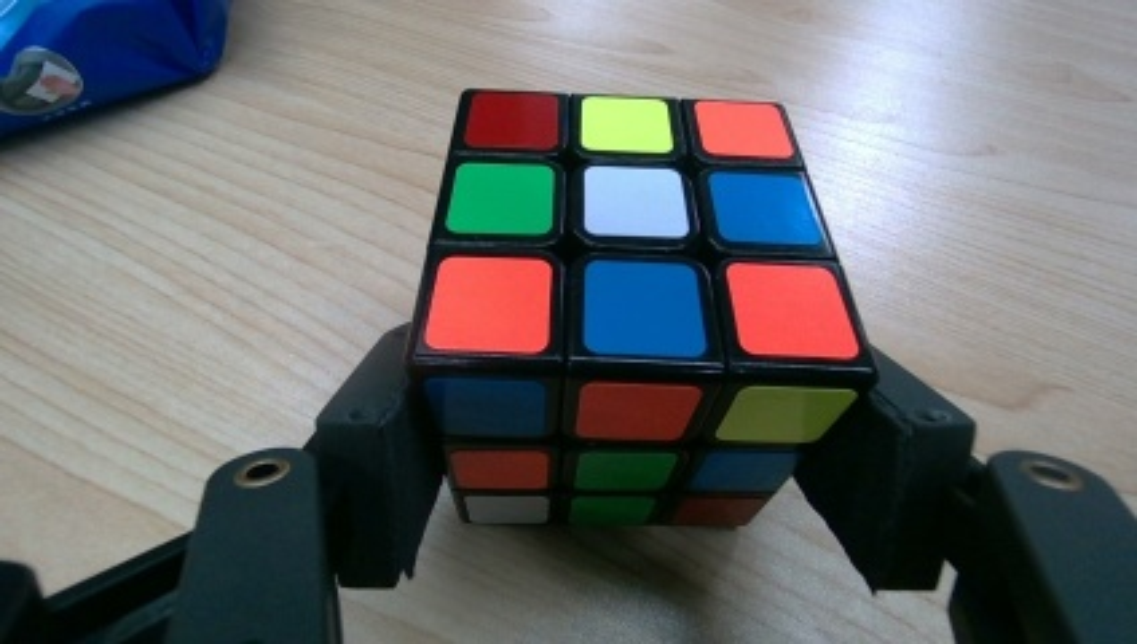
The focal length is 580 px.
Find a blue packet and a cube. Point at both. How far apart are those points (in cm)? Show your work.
Blue packet: pixel (95, 46), depth ≈ 16.1 cm
Cube: pixel (631, 229), depth ≈ 7.4 cm
Gap across the image ≈ 15.4 cm
Depth gap = 16.1 - 7.4 = 8.7 cm
Total distance = √(gap across the image² + depth gap²) = √(15.4² + 8.7²) = 17.7 cm
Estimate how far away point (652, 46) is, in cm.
22.1
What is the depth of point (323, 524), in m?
0.055
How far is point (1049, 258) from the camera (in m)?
0.164
